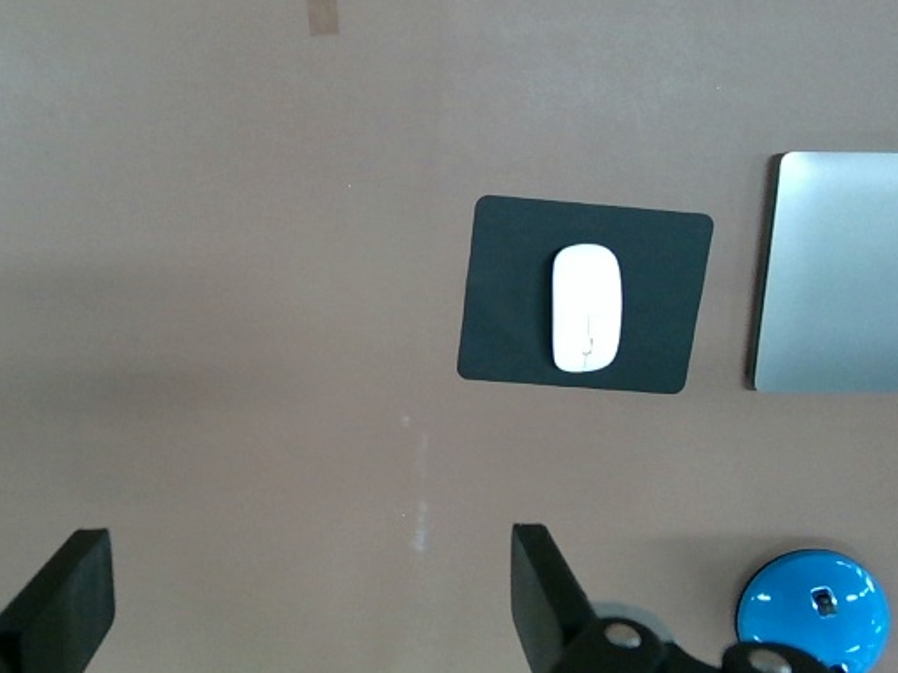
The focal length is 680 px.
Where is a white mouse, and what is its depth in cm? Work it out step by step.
Position in the image: (586, 267)
Opposite edges: (587, 244), (587, 370)
Size in the image = 370 − 244 = 126 px
Real size ≈ 10.8 cm
Depth = focal length × real size ÷ size in the image = 680 × 10.8 ÷ 126 = 58.3 cm
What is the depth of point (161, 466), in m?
0.609
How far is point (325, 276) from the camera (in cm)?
57.8
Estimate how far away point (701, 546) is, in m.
0.635
